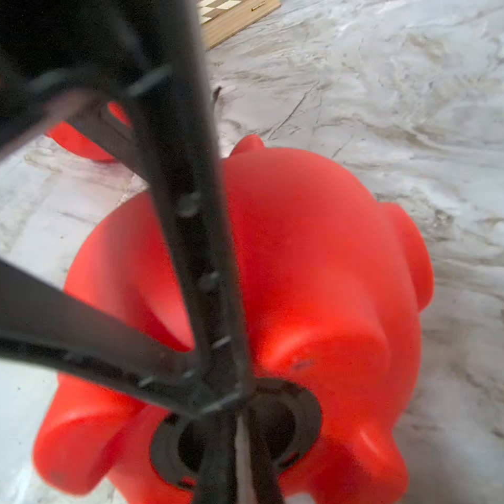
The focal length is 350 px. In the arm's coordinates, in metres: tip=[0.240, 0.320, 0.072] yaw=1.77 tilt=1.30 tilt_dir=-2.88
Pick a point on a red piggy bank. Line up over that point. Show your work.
Red piggy bank: at (332, 254)
Going straight down, the gripper lands at: (238, 427)
Offset right in the image ~ 0.030 m
Offset up in the image ~ 0.018 m
Image right, in the arm's axes = (cos(yaw), sin(yaw)) = (cos(1.77), sin(1.77)) = (-0.198, 0.980)
Image up, in the arm's axes = (-sin(yaw), cos(yaw)) = (-0.980, -0.198)
Move = offset right * image right + offset up * image up = 0.030 * (-0.198, 0.980) + 0.018 * (-0.980, -0.198) = (-0.024, 0.026) m
Goal = tip + move = (0.240, 0.320) + (-0.024, 0.026) = (0.216, 0.346) m
Distance to move = sqrt((-0.024)**2 + 0.026**2) = 0.035 m
Lined up before moving (within 0.02 m)? 0.035 >= 0.02, so no
